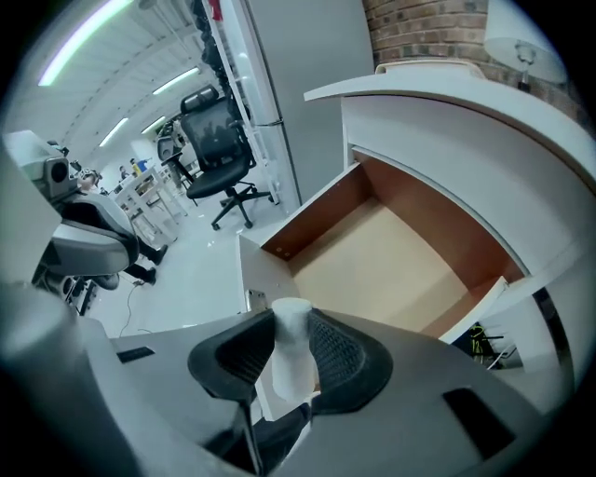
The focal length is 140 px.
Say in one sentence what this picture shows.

A wide-angle wrist view shows a gripper holding a white object beside an open, empty drawer in a bright indoor workspace.

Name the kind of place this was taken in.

It is a bright indoor workspace with a shiny pale floor and long ceiling lights.

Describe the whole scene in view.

A gripper with dark pads holds a white, roughly cylindrical object near an open, empty drawer in a white cabinet. Behind it are a black office chair on wheels, a tall grey cabinet-like unit and a brick-patterned wall with a white lamp in front. On the left are white and grey robot-like machinery and, farther back, white tables under bright ceiling lights.

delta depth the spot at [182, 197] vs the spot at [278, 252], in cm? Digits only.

186

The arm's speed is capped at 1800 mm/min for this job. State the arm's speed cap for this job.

1800 mm/min

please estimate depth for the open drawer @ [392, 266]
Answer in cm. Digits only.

22

